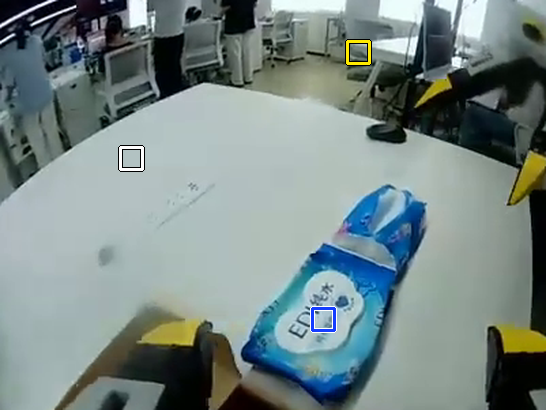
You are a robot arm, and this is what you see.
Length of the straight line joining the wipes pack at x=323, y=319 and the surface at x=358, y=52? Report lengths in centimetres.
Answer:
229.1
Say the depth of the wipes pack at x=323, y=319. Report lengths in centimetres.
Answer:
27.4
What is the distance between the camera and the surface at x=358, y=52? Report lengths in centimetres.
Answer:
202.0
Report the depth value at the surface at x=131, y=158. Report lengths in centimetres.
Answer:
65.4
